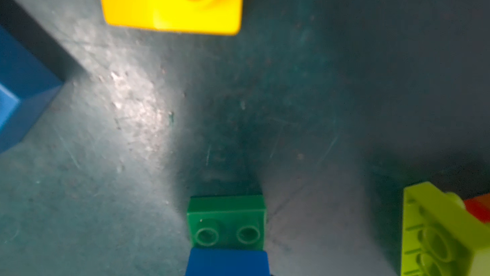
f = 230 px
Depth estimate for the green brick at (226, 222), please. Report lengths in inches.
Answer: 3.5 in
